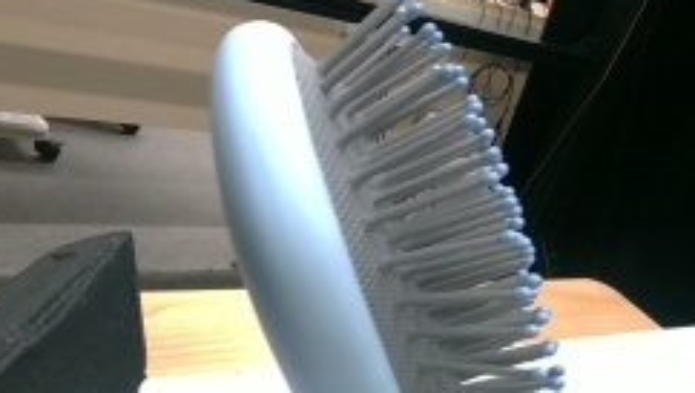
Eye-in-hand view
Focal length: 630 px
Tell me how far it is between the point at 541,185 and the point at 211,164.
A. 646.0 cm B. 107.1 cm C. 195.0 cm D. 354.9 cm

B

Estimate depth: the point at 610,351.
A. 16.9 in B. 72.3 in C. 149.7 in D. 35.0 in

A

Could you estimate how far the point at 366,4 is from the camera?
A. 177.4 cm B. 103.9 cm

B

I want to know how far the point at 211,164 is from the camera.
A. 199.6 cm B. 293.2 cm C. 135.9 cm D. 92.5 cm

A

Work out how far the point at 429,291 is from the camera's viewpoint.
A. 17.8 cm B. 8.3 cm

B

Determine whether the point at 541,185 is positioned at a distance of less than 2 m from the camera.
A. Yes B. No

A

